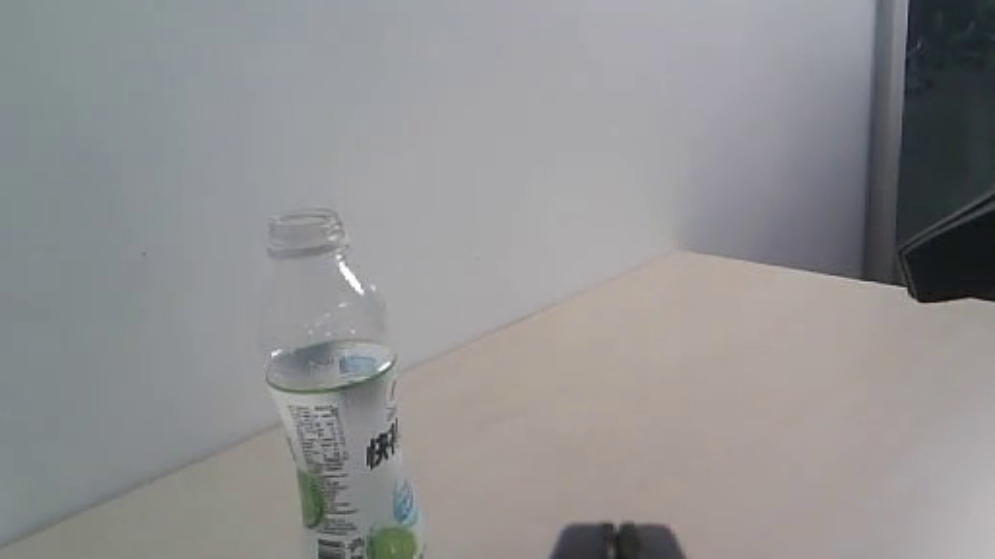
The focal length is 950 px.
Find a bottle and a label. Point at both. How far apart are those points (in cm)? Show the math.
Bottle: pixel (332, 375), depth ≈ 49.9 cm
Label: pixel (357, 501), depth ≈ 53.2 cm
Difference across the image ≈ 7.1 cm
Depth difference = 53.2 - 49.9 = 3.3 cm
Distance = √(difference across the image² + depth difference²) = √(7.1² + 3.3²) = 7.8 cm
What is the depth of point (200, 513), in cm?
66.0
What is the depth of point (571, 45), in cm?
95.9
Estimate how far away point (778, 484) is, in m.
0.656
